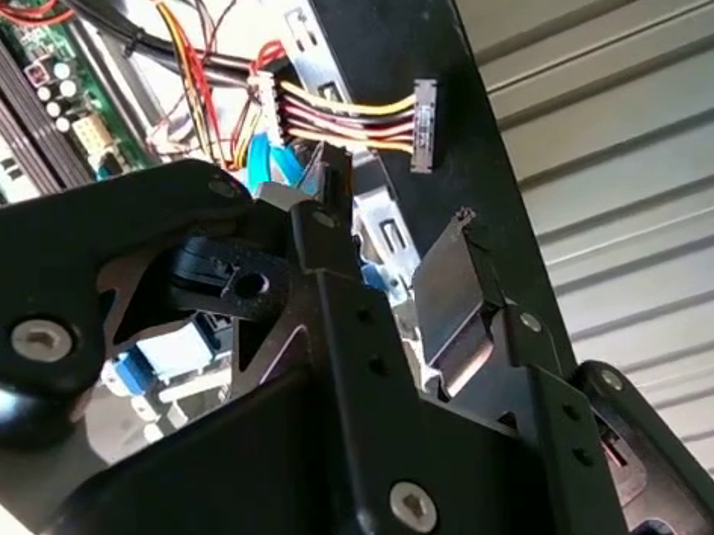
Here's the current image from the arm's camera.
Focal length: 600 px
the surface at (76, 150) or the surface at (256, 364) farther away = The surface at (76, 150)
range to the surface at (21, 327) = 6.6cm
the surface at (321, 295) vs the surface at (670, 105) closest = The surface at (321, 295)
camera range to the surface at (195, 284) = 10.6cm
the surface at (484, 165) depth estimate = 18.1cm
